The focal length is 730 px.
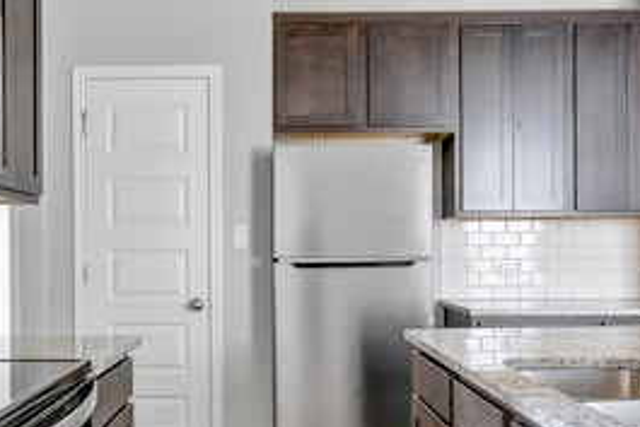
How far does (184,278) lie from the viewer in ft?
11.7

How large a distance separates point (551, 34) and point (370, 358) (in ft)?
6.66

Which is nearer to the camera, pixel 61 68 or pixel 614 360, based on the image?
pixel 614 360

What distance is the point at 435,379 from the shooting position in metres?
2.21

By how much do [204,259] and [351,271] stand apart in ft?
2.37

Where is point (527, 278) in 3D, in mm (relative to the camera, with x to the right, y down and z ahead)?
(1188, 380, 4335)

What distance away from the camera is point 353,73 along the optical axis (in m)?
3.95

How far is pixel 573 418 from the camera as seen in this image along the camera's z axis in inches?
50.5

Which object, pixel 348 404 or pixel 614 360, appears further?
pixel 348 404

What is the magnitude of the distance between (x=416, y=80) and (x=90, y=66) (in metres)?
1.70

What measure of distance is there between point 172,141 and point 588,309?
2.25m

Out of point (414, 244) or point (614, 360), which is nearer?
point (614, 360)

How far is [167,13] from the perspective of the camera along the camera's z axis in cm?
358

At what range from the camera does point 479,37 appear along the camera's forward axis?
4.04 m

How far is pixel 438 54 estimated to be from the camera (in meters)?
4.01

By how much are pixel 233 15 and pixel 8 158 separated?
1.78 meters

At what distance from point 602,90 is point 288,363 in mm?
2255

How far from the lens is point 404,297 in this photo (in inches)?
138

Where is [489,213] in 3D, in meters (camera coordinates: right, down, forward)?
(0.91, 0.00, 4.06)

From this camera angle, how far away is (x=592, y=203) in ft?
13.4

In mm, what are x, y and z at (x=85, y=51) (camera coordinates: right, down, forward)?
(-1160, -794, 3544)
